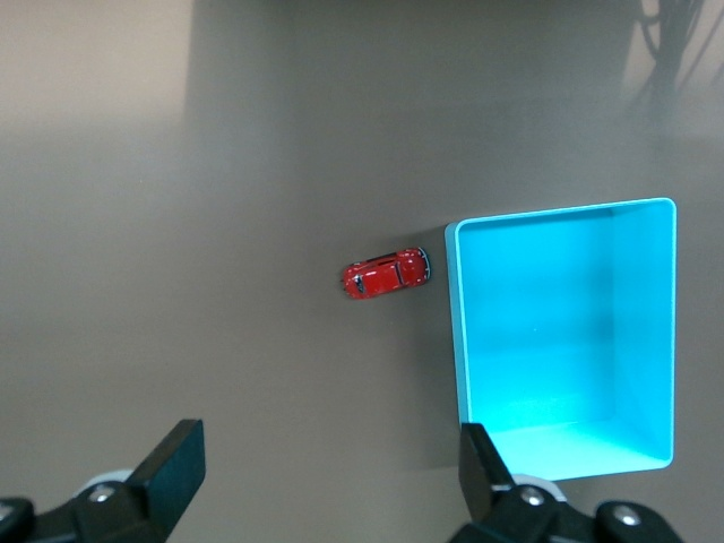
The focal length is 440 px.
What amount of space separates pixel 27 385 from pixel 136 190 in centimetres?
28.9

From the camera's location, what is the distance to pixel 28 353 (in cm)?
54.8

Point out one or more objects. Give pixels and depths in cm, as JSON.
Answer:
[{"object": "toy", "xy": [386, 274], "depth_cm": 52.3}, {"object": "box", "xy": [567, 328], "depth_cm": 56.5}]

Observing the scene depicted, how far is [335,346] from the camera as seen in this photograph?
556 mm

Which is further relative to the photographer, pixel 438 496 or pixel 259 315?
pixel 438 496

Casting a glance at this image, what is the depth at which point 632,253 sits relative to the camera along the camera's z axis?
514 mm

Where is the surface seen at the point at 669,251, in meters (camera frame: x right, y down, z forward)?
(0.322, -0.023, 0.459)

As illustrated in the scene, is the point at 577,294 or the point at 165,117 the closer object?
the point at 165,117

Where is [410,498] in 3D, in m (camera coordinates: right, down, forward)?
(0.061, 0.302, 0.585)

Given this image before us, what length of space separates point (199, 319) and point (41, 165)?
0.857ft

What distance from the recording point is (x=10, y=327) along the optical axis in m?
0.54

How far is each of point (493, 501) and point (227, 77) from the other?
529mm

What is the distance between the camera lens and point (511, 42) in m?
0.51

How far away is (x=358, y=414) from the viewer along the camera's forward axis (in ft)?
1.86

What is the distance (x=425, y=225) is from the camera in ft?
1.77

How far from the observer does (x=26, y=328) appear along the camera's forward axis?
544mm

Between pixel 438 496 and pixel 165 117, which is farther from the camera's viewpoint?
pixel 438 496

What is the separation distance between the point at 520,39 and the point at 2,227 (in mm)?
663
